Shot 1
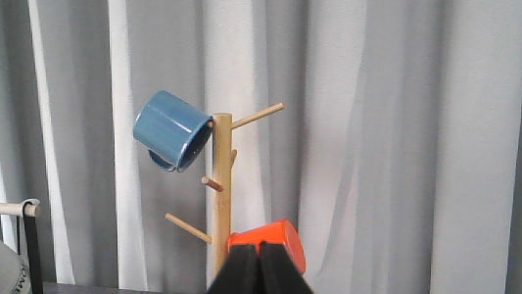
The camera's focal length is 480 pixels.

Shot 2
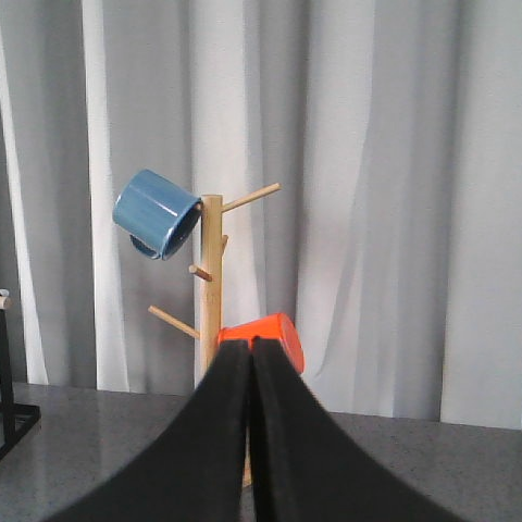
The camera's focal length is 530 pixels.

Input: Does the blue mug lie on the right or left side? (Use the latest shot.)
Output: left
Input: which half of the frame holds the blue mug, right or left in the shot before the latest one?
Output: left
